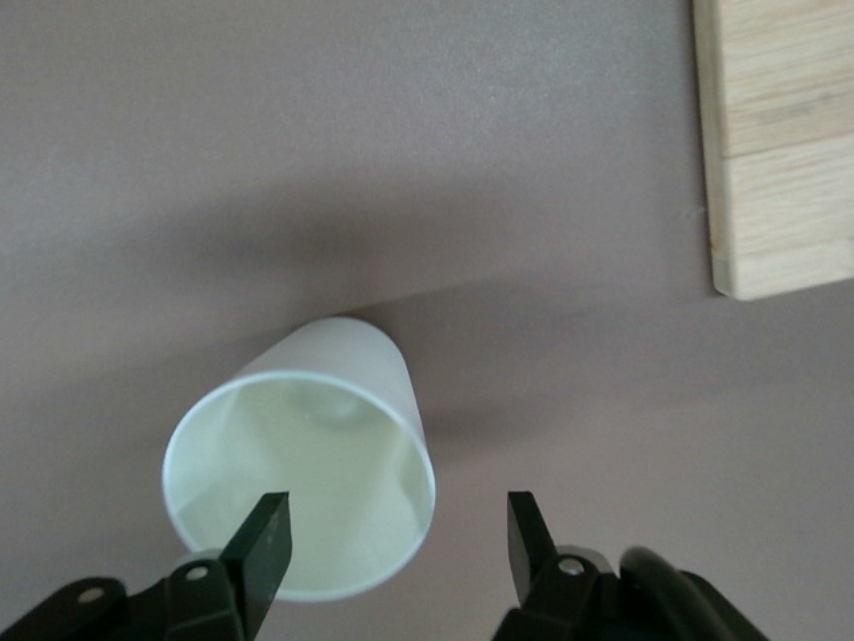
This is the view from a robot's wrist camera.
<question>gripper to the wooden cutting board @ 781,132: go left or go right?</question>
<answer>Right for the wooden cutting board @ 781,132.</answer>
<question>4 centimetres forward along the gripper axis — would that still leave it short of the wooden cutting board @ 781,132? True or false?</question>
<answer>false</answer>
